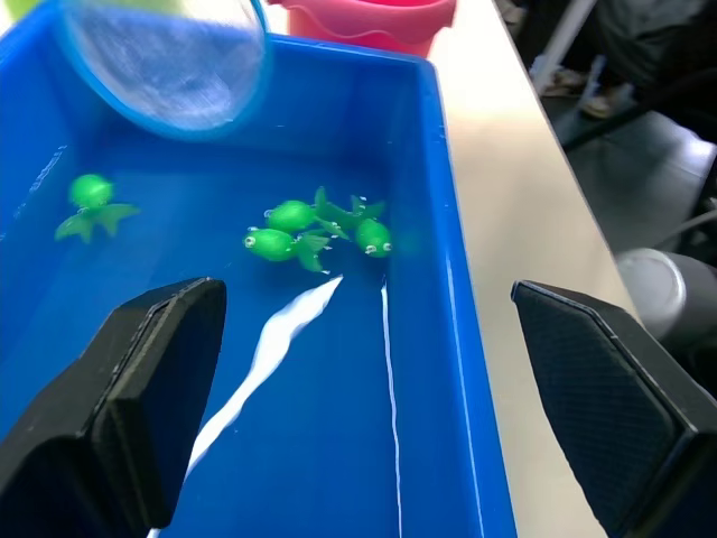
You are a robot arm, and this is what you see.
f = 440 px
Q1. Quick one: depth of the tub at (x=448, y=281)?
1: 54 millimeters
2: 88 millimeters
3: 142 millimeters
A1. 3

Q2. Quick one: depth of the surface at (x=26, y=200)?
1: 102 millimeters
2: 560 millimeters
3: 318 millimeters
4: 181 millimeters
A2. 4

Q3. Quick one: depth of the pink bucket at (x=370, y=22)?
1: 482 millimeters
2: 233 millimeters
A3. 2

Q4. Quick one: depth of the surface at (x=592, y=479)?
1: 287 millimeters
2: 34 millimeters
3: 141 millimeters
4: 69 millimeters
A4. 4

